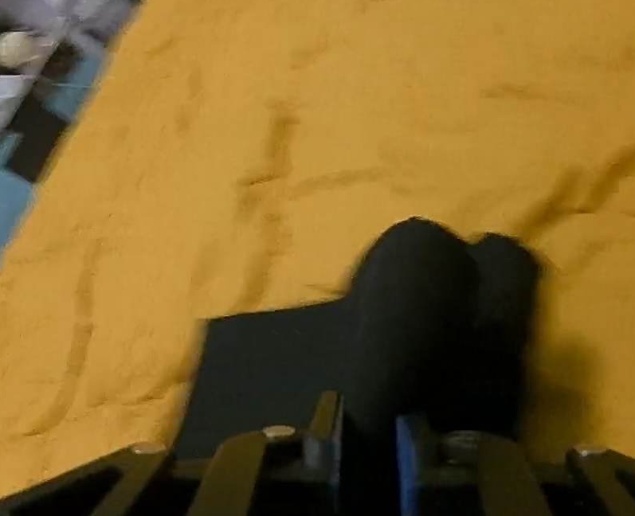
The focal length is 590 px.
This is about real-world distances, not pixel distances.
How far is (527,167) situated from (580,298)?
0.283ft

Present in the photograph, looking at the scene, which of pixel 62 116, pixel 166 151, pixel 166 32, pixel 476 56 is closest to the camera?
pixel 476 56

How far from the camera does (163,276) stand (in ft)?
1.820

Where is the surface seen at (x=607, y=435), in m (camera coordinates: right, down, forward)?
(0.106, 0.065, 0.196)

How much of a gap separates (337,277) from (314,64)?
0.277 meters

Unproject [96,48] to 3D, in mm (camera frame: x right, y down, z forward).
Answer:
(-809, -753, 1987)

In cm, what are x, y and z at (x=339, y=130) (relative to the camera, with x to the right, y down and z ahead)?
(1.6, -9.6, 45.0)

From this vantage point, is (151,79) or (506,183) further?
(151,79)

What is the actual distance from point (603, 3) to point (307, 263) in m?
0.251

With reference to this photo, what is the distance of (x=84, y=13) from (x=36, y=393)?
5.451ft

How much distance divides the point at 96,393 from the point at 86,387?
0.107 ft

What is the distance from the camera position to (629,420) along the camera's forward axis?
192 mm

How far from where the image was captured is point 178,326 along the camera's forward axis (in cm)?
48.5

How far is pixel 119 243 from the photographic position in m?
0.701

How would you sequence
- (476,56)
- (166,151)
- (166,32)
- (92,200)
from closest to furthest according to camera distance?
(476,56)
(166,151)
(92,200)
(166,32)

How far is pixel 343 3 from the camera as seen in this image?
1.933 feet

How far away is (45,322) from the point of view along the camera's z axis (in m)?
0.781

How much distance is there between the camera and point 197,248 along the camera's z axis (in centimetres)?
53.3

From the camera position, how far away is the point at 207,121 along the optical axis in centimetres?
69.5

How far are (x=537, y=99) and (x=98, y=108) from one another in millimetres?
1002

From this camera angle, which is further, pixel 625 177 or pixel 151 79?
pixel 151 79

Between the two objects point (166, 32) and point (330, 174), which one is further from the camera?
point (166, 32)

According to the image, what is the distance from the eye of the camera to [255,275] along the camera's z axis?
436 millimetres
